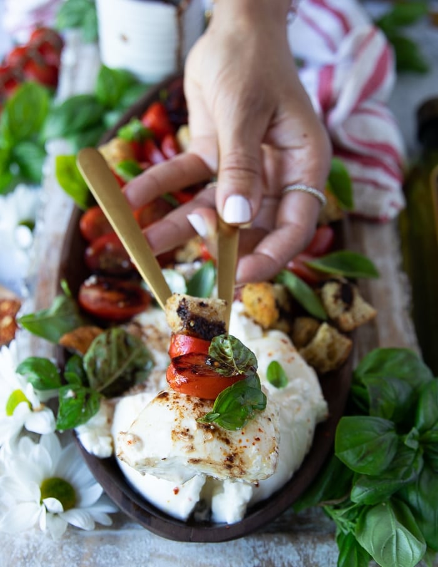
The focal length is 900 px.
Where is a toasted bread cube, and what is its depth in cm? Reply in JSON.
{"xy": [196, 315], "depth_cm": 44.6}
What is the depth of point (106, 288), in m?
0.551
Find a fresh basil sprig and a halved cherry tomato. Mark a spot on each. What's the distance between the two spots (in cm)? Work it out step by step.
Fresh basil sprig: at (90, 375), depth: about 50.9 cm
Halved cherry tomato: at (197, 377), depth: about 41.9 cm
Offset in the image plane: about 6.3 cm
Depth offset = 50.9 - 41.9 = 9.0 cm
Distance = sqrt(offset in the image plane^2 + depth offset^2) = sqrt(6.3^2 + 9.0^2) = 11.0 cm
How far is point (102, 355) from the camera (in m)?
0.513
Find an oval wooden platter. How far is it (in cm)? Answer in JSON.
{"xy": [112, 468], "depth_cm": 48.6}
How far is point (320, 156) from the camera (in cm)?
56.6
